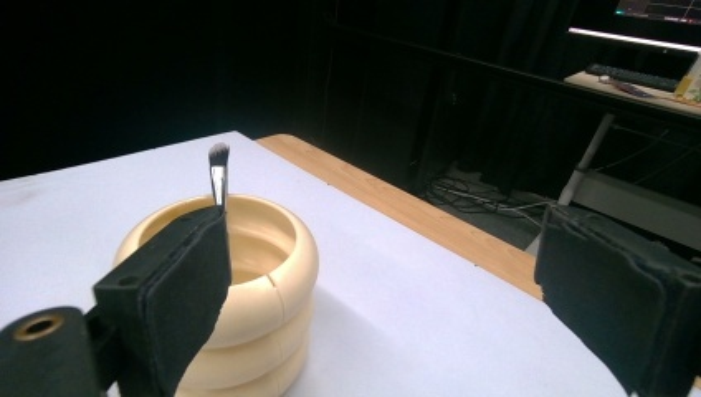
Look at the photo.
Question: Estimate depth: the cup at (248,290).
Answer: around 16.3 centimeters

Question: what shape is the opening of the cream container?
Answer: round

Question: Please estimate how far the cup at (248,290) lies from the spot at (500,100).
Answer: around 200.2 centimeters

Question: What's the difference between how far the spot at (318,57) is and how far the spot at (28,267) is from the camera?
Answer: around 106.2 centimeters

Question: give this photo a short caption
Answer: robot gripper beside a cream pot and brush

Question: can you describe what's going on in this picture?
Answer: a dark two-fingered gripper is open over a table with a white surface and a wooden edge. a cream ringed container sits near the left finger, with a brush tip visible just above it. the background is mostly dark, with some cables on the floor and a desk with a keyboard off to the right.

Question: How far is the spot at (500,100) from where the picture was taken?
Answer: around 189.1 centimeters

